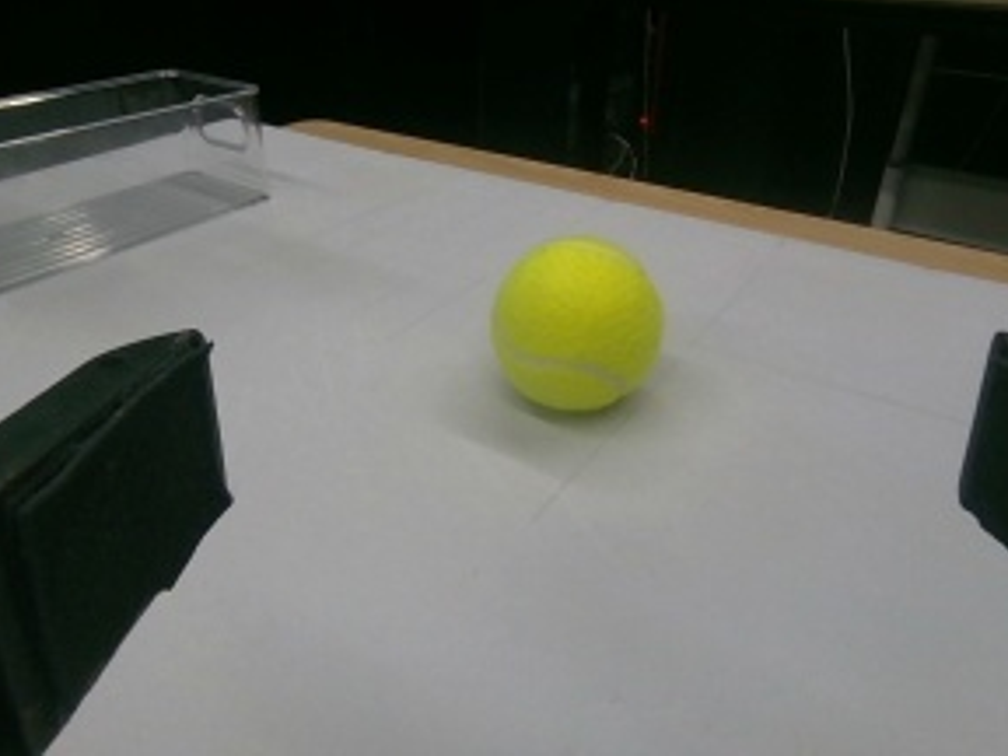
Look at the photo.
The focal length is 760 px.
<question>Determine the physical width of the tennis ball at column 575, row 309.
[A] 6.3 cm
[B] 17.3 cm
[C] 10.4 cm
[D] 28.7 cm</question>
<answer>A</answer>
